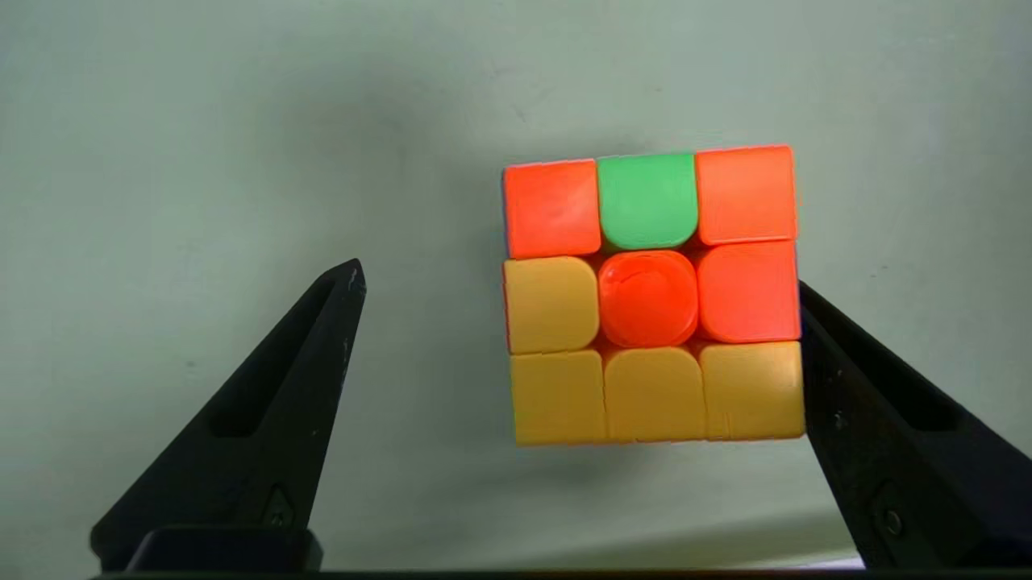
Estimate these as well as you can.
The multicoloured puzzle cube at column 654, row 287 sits 9.7 cm from the camera.
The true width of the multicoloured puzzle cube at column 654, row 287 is 5.4 cm.
